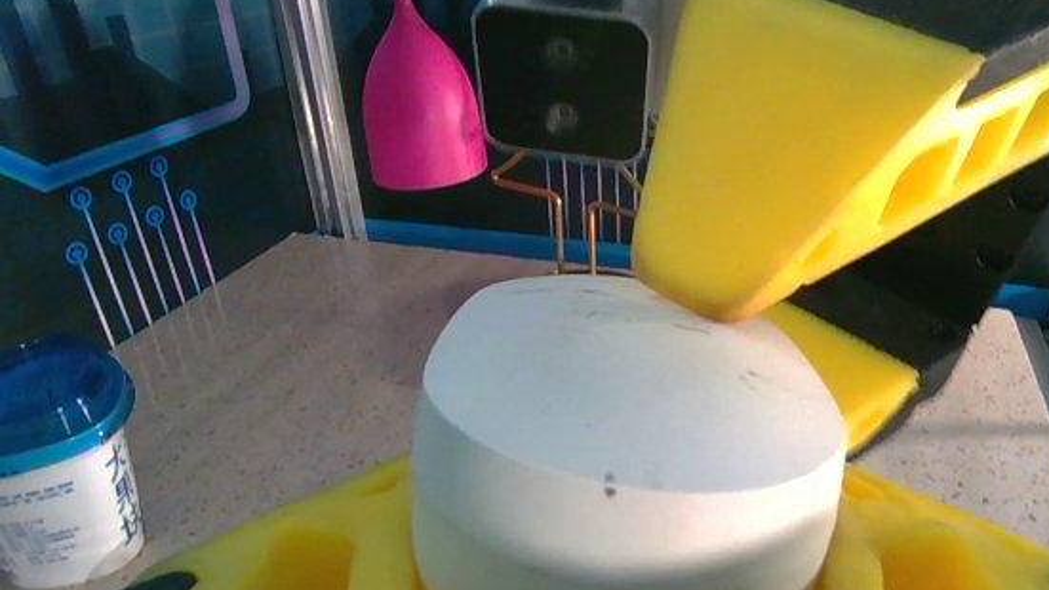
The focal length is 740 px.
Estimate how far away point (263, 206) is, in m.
0.752
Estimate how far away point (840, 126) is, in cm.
7.7
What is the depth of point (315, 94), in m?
0.766
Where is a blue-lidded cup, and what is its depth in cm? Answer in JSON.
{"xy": [69, 501], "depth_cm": 36.3}
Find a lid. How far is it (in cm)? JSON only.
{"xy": [65, 393], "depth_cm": 36.4}
